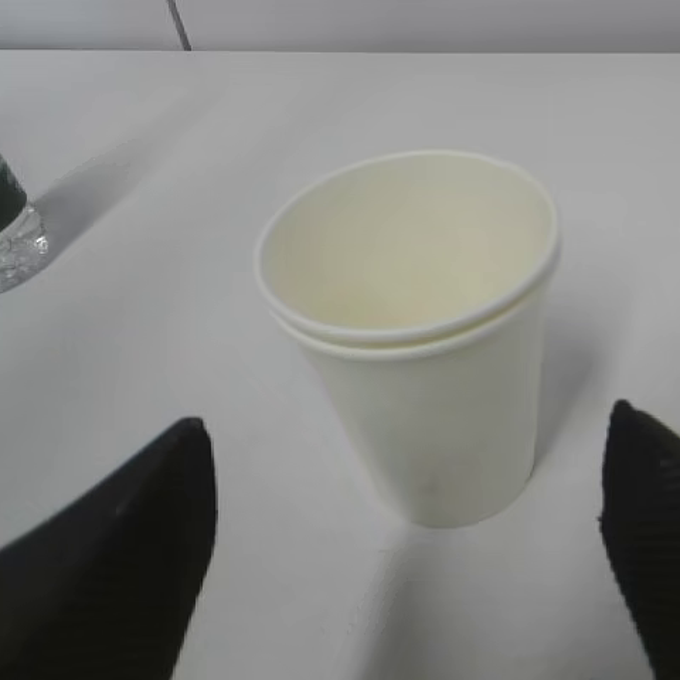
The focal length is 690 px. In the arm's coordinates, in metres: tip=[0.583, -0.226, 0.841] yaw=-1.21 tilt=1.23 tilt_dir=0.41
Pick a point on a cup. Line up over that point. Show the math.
Cup: pixel (405, 268)
Spot straight below the gripper: (449, 644)
Error right in the picture ≈ -0.003 m
Error up in the picture ≈ 0.083 m
Picture right, in the arm's axes = (cos(yaw), sin(yaw)) = (cos(-1.21), sin(-1.21)) = (0.353, -0.936)
Picture up, in the arm's axes = (-sin(yaw), cos(yaw)) = (0.936, 0.353)
Move = error right × picture right + error up × picture up = -0.003 × (0.353, -0.936) + 0.083 × (0.936, 0.353) = (0.077, 0.032) m
Goal = tip + move = (0.583, -0.226) + (0.077, 0.032) = (0.660, -0.194) m
Distance to move = √(0.077² + 0.032²) = 0.083 m
Lined up already (within 0.02 m)? 0.083 ≥ 0.02, so no
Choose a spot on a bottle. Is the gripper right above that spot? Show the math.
Bottle: pixel (3, 241)
Spot straight below the gripper: (449, 644)
Error right in the picture ≈ -0.199 m
Error up in the picture ≈ 0.196 m
Picture right, in the arm's axes = (cos(yaw), sin(yaw)) = (cos(-1.21), sin(-1.21)) = (0.353, -0.936)
Picture up, in the arm's axes = (-sin(yaw), cos(yaw)) = (0.936, 0.353)
Move = error right × picture right + error up × picture up = -0.199 × (0.353, -0.936) + 0.196 × (0.936, 0.353) = (0.113, 0.255) m
Goal = tip + move = (0.583, -0.226) + (0.113, 0.255) = (0.696, 0.029) m
Distance to move = √(0.113² + 0.255²) = 0.279 m
Lined up (within 0.02 m)? 0.279 ≥ 0.02, so no
